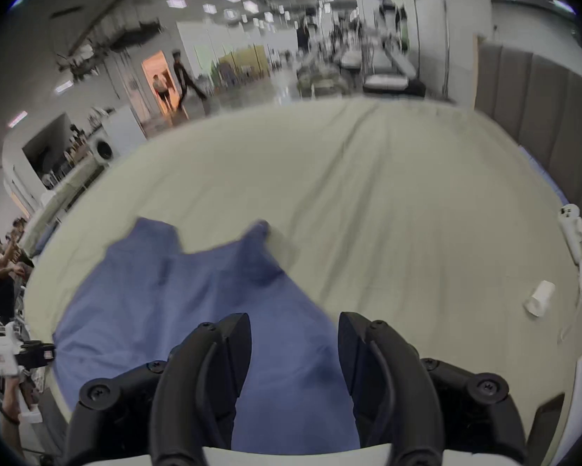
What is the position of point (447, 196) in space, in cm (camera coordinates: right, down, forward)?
(23.9, -5.5, 24.3)

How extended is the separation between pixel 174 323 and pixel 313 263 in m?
0.175

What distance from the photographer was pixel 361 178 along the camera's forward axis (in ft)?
0.984

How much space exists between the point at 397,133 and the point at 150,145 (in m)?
1.075

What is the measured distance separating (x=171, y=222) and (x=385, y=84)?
2.318 metres

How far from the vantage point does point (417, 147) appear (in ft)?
1.125

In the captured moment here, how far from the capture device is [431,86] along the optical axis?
6.972ft

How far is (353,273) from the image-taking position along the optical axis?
202mm

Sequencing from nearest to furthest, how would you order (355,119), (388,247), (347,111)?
(388,247) → (355,119) → (347,111)

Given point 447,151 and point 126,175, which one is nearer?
point 447,151

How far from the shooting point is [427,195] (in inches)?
9.91

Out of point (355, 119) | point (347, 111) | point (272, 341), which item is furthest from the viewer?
point (347, 111)

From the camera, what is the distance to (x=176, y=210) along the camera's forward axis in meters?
0.338

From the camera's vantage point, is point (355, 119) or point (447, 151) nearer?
point (447, 151)

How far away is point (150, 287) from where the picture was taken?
23.1 cm

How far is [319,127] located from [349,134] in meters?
0.094

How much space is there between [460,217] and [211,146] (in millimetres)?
604

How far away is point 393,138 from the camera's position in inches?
14.77

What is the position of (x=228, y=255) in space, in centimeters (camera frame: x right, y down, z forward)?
(-7.7, 2.7, 23.9)

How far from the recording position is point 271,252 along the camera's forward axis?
0.775 feet

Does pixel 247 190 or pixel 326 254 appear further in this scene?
pixel 247 190

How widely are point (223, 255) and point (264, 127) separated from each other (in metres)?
0.446

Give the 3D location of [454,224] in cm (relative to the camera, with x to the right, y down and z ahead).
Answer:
(22.1, -1.1, 21.1)
